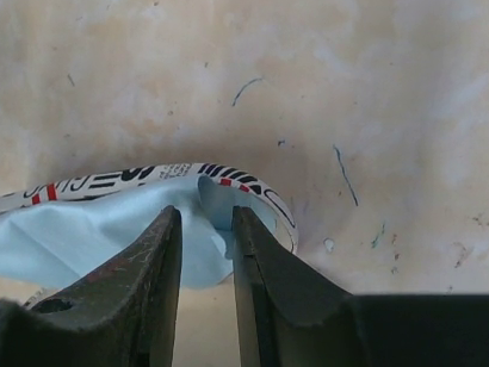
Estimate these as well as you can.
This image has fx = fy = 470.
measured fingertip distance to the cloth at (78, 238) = 64 millimeters.
